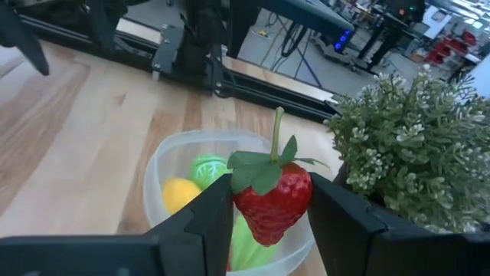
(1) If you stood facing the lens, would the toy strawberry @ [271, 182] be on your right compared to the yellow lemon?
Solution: no
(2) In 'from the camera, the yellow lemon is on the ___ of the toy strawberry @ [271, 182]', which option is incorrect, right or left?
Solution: right
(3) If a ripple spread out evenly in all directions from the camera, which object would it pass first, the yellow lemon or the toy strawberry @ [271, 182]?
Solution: the toy strawberry
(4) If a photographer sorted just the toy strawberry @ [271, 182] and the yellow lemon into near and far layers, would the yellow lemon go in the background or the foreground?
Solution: the background
